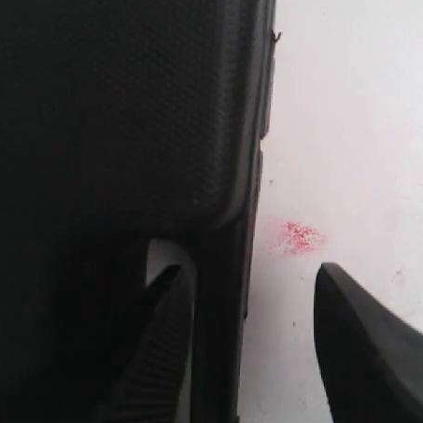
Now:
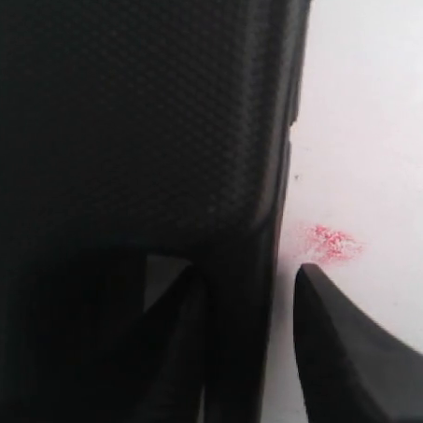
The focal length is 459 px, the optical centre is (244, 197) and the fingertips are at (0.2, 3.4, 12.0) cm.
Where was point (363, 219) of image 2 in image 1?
[326, 216]
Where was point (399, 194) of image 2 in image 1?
[354, 195]
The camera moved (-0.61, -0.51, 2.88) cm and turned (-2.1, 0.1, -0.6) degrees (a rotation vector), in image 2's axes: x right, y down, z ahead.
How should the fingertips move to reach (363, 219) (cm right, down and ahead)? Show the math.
Match in image 1: (326, 216)
Lens distortion: small
Without the rotation = (326, 216) rotated by (2.1, -0.1, 0.6) degrees = (325, 200)
Parallax in x = 325 - 363 = -38 px
Pixels from centre = 325 - 244 = 81 px
Depth = (focal length * move right - pixels from centre * move ahead) / parallax = (459 * (-0.61) - 81 * 2.88) / (-38) = (-279.99 - 233.28) / (-38) = -513.27 / (-38) = 13.5 cm
Right of the camera = (x - centre x) * depth / focal length = (363 - 244) * 13.5 / 459 = 3.5 cm
Down from the camera = (y - centre y) * depth / focal length = (219 - 197) * 13.5 / 459 = 0.6 cm
From the fingertips = (right, down, depth) - fingertips = (3.5, 0.6, 13.5) - (0.2, 3.4, 12.0) = (3.3, -2.8, 1.5) cm
Is that point where the fingertips would close? no
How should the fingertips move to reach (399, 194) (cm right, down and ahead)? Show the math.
Match in image 1: (354, 195)
Lens distortion: small
Without the rotation = (354, 195) rotated by (2.1, -0.1, 0.6) degrees = (353, 179)
Parallax in x = 353 - 399 = -46 px
Pixels from centre = 353 - 244 = 109 px
Depth = (focal length * move right - pixels from centre * move ahead) / parallax = (459 * (-0.61) - 109 * 2.88) / (-46) = (-279.99 - 313.92) / (-46) = -593.91 / (-46) = 12.9 cm
Right of the camera = (x - centre x) * depth / focal length = (399 - 244) * 12.9 / 459 = 4.4 cm
Down from the camera = (y - centre y) * depth / focal length = (194 - 197) * 12.9 / 459 = -0.1 cm
From the fingertips = (right, down, depth) - fingertips = (4.4, -0.1, 12.9) - (0.2, 3.4, 12.0) = (4.2, -3.5, 0.9) cm
Is that point where the fingertips would close? no
